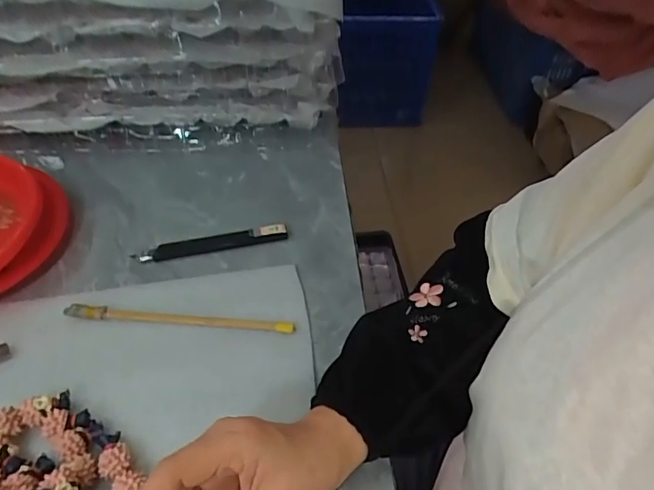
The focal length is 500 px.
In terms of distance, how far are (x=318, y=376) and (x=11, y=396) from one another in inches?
8.72

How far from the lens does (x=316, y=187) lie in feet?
1.747

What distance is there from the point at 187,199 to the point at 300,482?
0.328 meters

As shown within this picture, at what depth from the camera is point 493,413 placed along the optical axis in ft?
0.906

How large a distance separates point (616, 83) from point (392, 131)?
0.865 meters

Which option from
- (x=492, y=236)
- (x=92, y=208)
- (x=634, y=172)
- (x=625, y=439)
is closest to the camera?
(x=625, y=439)

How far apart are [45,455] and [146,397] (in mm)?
69

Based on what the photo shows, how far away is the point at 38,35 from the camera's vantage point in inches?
18.66

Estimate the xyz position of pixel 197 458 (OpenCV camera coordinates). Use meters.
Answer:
(-0.064, 0.106, 0.248)

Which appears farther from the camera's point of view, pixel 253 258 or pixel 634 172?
pixel 253 258

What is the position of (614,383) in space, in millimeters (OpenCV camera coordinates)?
(127, 61, 214)

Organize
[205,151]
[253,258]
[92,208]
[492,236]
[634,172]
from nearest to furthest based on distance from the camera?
[634,172]
[492,236]
[253,258]
[92,208]
[205,151]

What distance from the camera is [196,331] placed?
0.401 meters

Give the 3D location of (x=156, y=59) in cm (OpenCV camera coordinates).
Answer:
(-16.9, -18.5, 49.9)

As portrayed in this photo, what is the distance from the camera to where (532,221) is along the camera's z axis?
0.324 m

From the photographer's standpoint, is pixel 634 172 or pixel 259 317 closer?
pixel 634 172

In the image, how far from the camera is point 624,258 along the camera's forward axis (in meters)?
0.233

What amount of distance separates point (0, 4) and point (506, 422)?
0.522 metres

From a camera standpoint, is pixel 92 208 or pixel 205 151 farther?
pixel 205 151

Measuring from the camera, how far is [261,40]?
1.627 ft

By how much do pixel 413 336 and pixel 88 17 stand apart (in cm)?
40.7

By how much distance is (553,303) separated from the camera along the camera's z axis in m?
0.264

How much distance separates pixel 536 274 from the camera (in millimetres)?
313
